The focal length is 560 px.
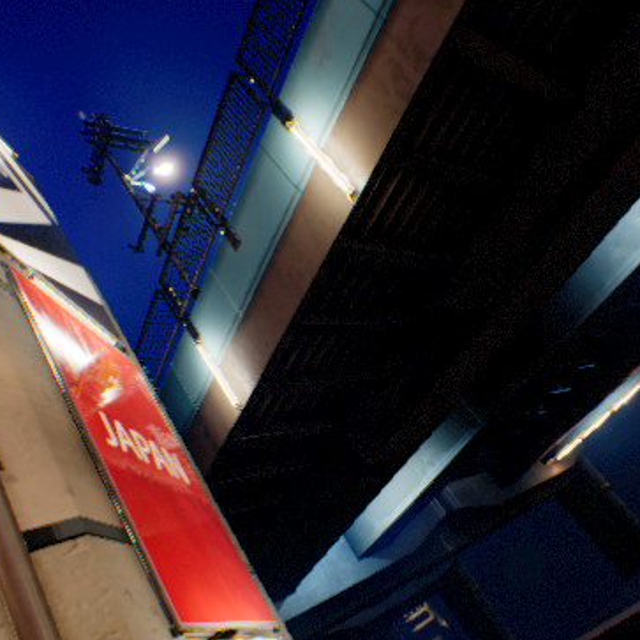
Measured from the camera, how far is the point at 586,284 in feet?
48.9

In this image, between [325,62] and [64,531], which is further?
[325,62]

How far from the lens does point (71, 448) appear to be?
486 centimetres

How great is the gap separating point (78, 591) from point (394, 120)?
23.1ft

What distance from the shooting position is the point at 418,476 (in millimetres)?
19417

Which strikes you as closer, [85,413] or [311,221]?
[85,413]

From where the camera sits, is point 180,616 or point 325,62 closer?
point 180,616

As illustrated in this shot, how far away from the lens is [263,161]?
10.6m

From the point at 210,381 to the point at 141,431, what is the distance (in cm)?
570

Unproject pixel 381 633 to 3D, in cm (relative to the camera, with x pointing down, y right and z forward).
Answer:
(3540, 698, 5890)

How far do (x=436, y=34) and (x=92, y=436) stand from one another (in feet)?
21.2

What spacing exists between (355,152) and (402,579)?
20.7m

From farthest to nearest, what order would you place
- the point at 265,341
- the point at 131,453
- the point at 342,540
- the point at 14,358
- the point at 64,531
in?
the point at 342,540
the point at 265,341
the point at 131,453
the point at 14,358
the point at 64,531

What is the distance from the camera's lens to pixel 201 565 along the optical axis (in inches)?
217

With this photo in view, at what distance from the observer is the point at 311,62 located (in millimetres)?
9548

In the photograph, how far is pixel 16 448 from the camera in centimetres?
442

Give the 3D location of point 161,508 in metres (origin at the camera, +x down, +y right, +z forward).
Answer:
(1.90, -1.55, 5.57)

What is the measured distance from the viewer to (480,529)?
2829 cm

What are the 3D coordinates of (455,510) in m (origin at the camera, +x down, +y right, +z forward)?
(9.61, 6.85, 26.72)

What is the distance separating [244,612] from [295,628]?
16737 mm

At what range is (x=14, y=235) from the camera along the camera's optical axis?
746 centimetres

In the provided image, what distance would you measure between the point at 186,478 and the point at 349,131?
5.63 m

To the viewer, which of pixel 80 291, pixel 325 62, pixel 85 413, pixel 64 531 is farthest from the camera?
pixel 325 62
